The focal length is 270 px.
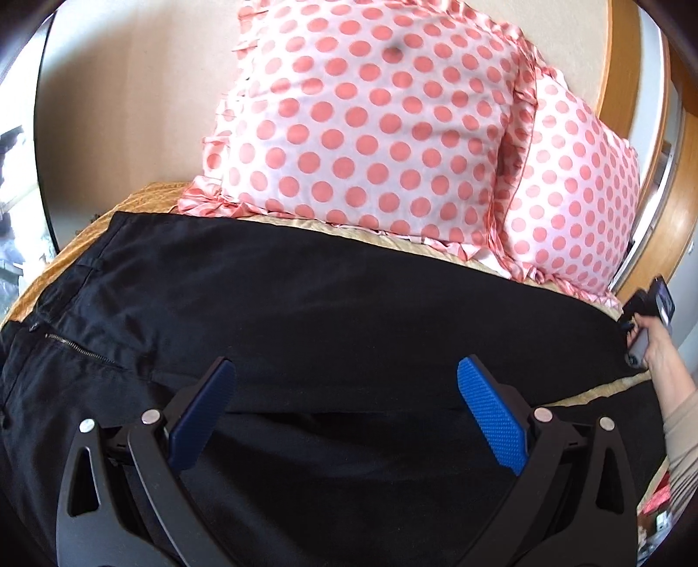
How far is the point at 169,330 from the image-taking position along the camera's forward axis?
15.8 centimetres

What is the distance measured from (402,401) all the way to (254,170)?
31.6cm

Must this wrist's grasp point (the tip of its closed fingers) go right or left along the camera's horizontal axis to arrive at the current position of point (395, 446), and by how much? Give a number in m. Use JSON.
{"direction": "right", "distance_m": 0.028}

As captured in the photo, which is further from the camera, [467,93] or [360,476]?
[467,93]

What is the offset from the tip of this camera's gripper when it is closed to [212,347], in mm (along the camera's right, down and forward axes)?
(-87, 5, 23)

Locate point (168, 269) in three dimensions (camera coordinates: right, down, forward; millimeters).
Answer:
(-171, -14, 213)

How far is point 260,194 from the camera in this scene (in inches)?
13.20

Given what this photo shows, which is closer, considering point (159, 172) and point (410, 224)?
point (410, 224)

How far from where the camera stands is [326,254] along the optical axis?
0.916 feet

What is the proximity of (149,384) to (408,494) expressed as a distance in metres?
0.173

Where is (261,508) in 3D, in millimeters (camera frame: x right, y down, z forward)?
(-43, 110, 93)

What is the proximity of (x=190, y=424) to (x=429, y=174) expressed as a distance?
35.7 cm

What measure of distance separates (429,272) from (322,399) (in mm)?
203

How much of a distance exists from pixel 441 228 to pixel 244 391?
1.064ft

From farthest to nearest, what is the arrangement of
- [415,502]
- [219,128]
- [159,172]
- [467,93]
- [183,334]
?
[159,172], [219,128], [467,93], [183,334], [415,502]

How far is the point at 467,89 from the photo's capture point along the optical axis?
278 millimetres

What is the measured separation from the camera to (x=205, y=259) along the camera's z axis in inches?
9.30

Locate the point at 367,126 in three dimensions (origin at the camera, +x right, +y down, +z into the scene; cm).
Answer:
(2.4, -20.0, 29.6)

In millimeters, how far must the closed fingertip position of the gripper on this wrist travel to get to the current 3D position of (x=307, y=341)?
55

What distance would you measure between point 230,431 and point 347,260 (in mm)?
201

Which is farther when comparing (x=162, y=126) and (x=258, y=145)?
(x=162, y=126)

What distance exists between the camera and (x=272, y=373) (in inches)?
5.92

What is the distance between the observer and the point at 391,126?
0.296 m

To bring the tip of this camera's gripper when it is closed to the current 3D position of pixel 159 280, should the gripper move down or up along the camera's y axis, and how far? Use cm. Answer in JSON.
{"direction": "up", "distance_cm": 3.9}

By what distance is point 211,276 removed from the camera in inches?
8.64

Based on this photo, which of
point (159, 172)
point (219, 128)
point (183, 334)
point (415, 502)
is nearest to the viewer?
point (415, 502)

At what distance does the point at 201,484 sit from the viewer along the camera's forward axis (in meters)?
0.090
